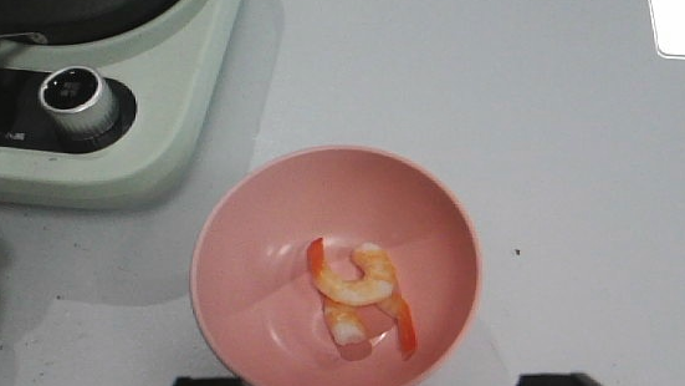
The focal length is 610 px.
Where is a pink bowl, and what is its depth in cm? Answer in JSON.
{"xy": [351, 196], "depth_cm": 33.1}
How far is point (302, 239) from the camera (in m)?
0.338
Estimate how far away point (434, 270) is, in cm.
31.7
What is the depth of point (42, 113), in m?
0.325
